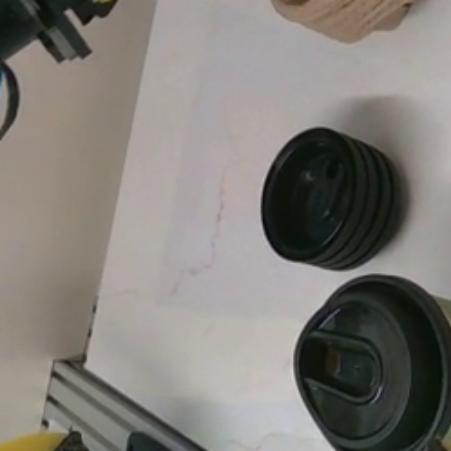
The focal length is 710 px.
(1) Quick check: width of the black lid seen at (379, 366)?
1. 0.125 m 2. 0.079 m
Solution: 2
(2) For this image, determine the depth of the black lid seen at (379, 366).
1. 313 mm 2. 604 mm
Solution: 1
